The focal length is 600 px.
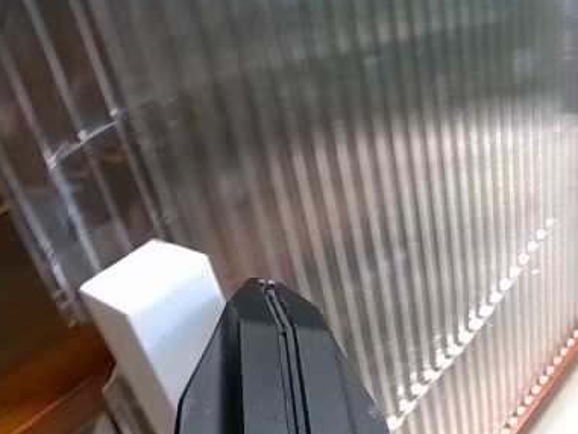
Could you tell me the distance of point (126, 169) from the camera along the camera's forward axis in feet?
0.361

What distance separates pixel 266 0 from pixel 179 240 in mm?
53

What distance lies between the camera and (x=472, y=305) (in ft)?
0.681

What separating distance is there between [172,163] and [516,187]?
139 mm

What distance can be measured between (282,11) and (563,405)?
0.767ft

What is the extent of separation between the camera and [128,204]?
112mm

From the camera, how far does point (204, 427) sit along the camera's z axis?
70 mm

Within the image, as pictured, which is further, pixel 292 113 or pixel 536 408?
pixel 536 408

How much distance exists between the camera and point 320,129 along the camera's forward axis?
0.477ft

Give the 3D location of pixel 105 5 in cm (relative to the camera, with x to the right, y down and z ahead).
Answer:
(-3.1, -3.6, 10.1)

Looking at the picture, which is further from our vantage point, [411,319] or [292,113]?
[411,319]

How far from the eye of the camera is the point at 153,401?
9.6 centimetres

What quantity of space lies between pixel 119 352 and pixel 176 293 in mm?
15

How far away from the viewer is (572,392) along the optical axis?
0.932 ft

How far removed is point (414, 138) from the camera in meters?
0.171

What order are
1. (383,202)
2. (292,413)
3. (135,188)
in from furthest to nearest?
1. (383,202)
2. (135,188)
3. (292,413)

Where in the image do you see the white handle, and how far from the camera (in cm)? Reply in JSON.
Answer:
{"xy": [152, 307], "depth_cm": 8.9}

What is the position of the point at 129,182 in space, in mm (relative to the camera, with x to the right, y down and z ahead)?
(-30, -6, 111)
